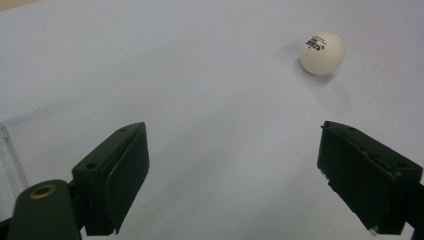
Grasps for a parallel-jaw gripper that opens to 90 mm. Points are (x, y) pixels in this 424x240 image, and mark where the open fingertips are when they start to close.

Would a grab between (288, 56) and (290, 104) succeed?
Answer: No

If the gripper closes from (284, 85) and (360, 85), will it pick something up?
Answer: No

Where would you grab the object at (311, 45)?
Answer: [[289, 46], [340, 81]]

